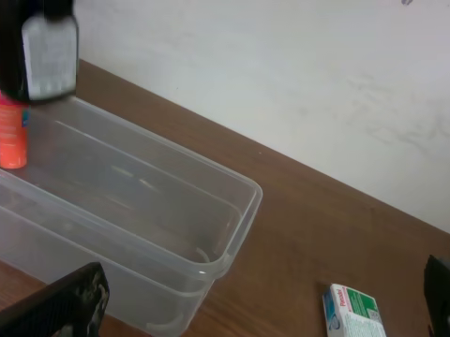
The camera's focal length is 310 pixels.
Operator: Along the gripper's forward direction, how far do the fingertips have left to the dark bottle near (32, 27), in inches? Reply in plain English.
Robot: Measured along the approach axis, the fingertips are short of the dark bottle near (32, 27) by 5.1 inches.
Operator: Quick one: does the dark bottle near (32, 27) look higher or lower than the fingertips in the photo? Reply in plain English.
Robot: In the photo, the dark bottle near (32, 27) appears higher than the fingertips.
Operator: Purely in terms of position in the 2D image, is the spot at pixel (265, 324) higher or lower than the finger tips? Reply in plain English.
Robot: The spot at pixel (265, 324) is lower in the 2D image.
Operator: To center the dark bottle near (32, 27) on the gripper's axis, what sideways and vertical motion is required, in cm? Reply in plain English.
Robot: The alignment correction needed for the dark bottle near (32, 27) in gripper coordinates is 13.6 centimetres to the left and 7.3 centimetres up.
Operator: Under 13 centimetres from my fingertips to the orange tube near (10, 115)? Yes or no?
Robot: no
